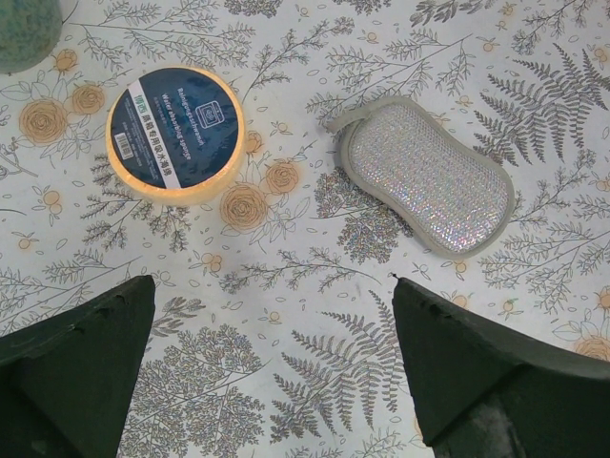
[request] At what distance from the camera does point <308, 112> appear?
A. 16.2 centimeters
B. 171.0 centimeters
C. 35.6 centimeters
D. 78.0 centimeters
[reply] C.
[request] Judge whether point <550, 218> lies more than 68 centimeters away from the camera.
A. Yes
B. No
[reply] B.
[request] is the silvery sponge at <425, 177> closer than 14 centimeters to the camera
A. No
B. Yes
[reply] A.
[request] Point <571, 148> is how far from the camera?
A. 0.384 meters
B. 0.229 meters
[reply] A.
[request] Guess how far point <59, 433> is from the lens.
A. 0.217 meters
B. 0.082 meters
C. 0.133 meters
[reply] B.
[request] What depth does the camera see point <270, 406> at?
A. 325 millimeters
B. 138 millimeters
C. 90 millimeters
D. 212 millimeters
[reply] A.
